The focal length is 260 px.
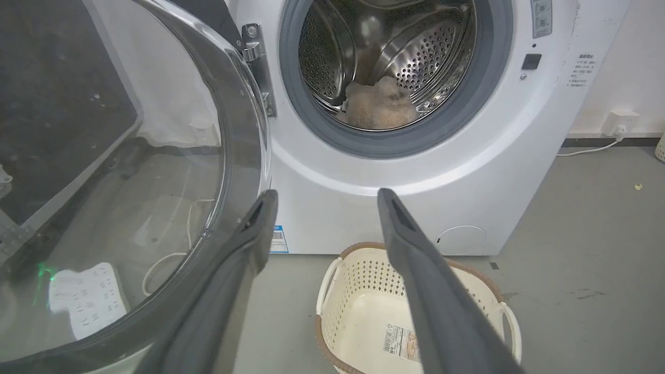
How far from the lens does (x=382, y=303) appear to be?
1.879 feet

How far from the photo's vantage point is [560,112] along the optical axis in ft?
1.269

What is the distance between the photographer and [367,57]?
72.2 cm

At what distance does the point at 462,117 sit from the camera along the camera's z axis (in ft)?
1.389

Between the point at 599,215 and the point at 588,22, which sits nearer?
the point at 588,22

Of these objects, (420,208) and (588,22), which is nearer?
(588,22)

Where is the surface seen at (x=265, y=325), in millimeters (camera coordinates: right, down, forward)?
(-147, 320, 556)

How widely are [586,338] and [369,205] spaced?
0.529m

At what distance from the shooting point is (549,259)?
2.090 ft

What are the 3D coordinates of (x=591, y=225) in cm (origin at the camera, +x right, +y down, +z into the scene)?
(76.0, 12.9, 70.3)

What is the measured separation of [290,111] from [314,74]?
1.164ft

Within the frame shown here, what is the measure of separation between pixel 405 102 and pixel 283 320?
21.93 inches

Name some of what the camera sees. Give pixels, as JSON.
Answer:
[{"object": "door", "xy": [104, 171]}]

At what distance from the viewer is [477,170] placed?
18.31 inches

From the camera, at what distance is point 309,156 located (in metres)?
0.493

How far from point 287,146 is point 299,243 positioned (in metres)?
0.273

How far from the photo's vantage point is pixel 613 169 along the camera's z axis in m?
0.881

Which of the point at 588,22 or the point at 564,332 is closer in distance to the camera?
the point at 588,22
